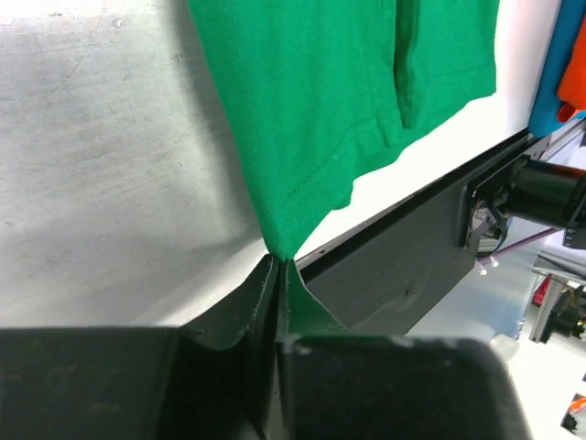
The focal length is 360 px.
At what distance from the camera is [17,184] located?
0.103 metres

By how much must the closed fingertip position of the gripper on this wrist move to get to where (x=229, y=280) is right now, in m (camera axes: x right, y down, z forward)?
(-0.024, 0.009, 0.022)

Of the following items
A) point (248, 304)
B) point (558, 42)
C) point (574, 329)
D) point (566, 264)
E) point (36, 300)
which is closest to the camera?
point (248, 304)

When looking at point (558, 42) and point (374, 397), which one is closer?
point (374, 397)

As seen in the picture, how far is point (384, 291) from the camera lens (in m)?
0.283

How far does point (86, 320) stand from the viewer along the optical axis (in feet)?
0.428

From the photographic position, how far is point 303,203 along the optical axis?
0.569ft

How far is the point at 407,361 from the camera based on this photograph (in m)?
0.032

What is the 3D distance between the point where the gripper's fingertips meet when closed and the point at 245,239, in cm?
2.7

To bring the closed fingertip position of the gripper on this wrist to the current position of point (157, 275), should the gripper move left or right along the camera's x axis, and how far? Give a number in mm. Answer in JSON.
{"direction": "left", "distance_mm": 49}

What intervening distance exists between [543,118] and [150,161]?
400 mm

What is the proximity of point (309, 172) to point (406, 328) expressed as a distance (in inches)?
9.13

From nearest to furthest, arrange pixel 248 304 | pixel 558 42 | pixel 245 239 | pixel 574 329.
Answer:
pixel 248 304
pixel 245 239
pixel 558 42
pixel 574 329

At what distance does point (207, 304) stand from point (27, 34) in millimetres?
118

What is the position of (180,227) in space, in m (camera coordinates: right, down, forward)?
(-0.044, 0.001, 0.144)

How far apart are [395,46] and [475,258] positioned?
0.990 feet

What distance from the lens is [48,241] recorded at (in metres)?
0.114

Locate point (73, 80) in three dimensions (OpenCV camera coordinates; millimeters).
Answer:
(-63, -42, 104)

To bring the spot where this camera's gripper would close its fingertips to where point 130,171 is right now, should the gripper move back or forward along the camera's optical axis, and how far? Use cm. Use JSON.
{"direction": "back", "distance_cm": 2.6}

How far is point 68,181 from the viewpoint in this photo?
11.2 cm

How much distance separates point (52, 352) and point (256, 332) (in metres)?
0.046

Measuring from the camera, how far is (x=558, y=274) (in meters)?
0.647

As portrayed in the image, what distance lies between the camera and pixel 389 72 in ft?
0.623

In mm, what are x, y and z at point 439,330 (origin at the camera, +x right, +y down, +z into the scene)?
(171, 122, 411)
